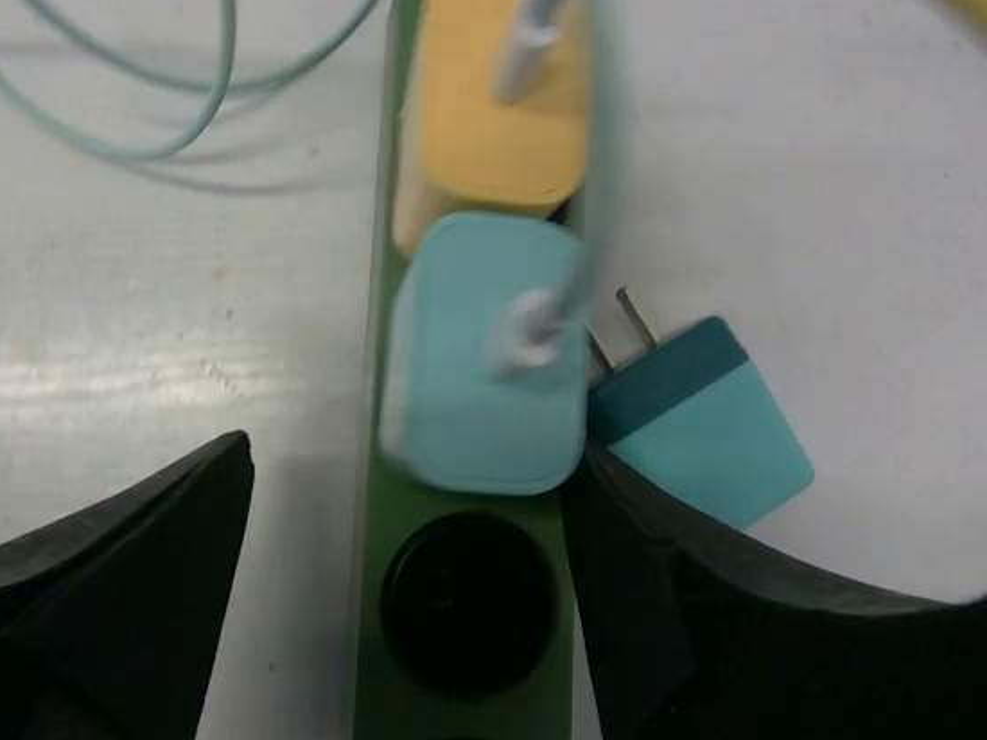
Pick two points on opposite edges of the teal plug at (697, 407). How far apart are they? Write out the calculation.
True size: about 4.8 cm
Edge pixels: (631, 363), (810, 482)
Size in pixels = sqrt((810 - 631)^2 + (482 - 363)^2) = 215 px
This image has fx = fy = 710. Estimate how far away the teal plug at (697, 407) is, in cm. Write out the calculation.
Distance = focal length * true size / size in pixels = 710 * 4.8 / 215 = 15.9 cm
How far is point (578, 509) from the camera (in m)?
0.131
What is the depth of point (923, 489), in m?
0.182
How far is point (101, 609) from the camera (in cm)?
8.6
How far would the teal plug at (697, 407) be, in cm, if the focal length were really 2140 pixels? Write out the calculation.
Distance = focal length * true size / size in pixels = 2140 * 4.8 / 215 = 47.8 cm
